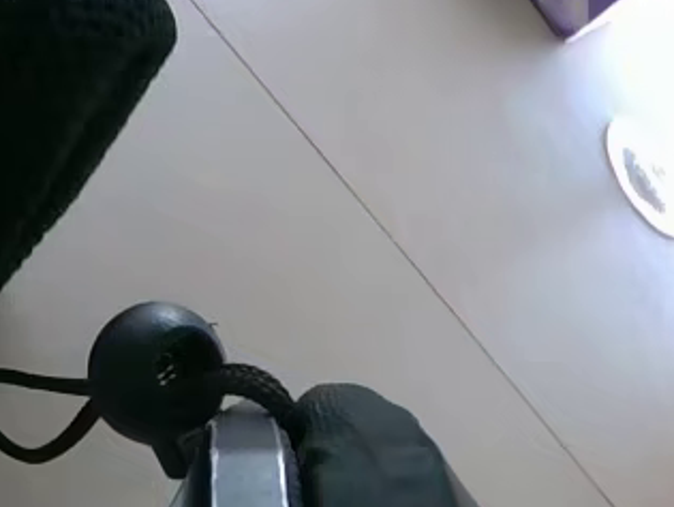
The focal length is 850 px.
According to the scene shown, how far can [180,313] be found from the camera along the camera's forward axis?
0.328 ft

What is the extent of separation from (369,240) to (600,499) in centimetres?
12.6

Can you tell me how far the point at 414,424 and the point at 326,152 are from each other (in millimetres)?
205

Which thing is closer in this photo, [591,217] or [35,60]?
[35,60]

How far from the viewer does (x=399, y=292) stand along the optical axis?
0.911ft

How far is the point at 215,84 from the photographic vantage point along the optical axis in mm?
259

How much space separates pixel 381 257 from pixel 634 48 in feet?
1.022

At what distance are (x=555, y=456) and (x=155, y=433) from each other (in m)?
0.228

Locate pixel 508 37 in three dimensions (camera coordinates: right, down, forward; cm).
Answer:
(7.8, -10.0, 42.3)

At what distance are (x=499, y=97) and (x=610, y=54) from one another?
0.138m

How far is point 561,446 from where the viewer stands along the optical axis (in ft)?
0.998

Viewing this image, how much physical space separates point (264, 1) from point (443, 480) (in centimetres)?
25.0

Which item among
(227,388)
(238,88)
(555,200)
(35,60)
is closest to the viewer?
(227,388)

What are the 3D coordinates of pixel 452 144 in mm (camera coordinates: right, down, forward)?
(43, -41, 342)

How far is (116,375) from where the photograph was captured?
0.096 metres

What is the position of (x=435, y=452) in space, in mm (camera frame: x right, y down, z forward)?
(9, 18, 78)

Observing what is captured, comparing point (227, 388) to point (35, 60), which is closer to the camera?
point (227, 388)

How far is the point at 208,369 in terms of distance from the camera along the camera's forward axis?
0.328 feet

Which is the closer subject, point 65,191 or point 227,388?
point 227,388

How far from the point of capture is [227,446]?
0.259ft

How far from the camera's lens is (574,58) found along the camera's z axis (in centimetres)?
46.4

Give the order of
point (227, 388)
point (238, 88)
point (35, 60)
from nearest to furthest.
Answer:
1. point (227, 388)
2. point (35, 60)
3. point (238, 88)

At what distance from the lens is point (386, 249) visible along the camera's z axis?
0.929 ft
